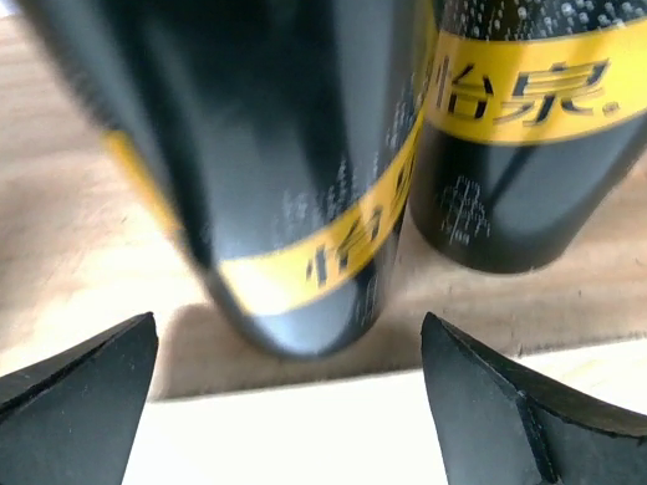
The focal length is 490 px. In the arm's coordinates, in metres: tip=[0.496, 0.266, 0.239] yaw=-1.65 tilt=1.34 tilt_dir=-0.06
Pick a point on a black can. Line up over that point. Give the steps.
Black can: pixel (560, 67)
Spot straight below the gripper: (290, 339)
Offset right in the image ≈ 0.058 m
Offset up in the image ≈ 0.019 m
Image right, in the arm's axes = (cos(yaw), sin(yaw)) = (cos(-1.65), sin(-1.65)) = (-0.079, -0.997)
Image up, in the arm's axes = (-sin(yaw), cos(yaw)) = (0.997, -0.079)
Move = offset right × image right + offset up × image up = 0.058 × (-0.079, -0.997) + 0.019 × (0.997, -0.079) = (0.014, -0.059) m
Target = tip + move = (0.496, 0.266) + (0.014, -0.059) = (0.510, 0.207) m
Length of the move = √(0.014² + (-0.059)²) = 0.061 m
Already lined up (within 0.02 m)? 0.061 ≥ 0.02, so no
